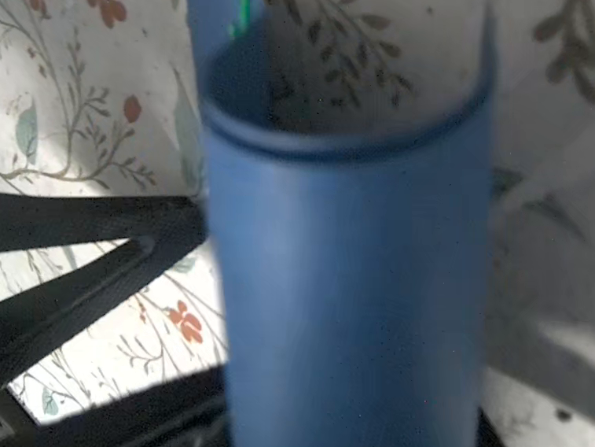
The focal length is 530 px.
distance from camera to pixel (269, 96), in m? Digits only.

0.112

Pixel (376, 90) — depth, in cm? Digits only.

9.4

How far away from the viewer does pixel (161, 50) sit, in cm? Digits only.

13.0

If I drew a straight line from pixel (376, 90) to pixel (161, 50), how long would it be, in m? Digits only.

0.062

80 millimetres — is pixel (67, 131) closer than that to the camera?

No.

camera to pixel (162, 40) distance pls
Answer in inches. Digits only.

5.1

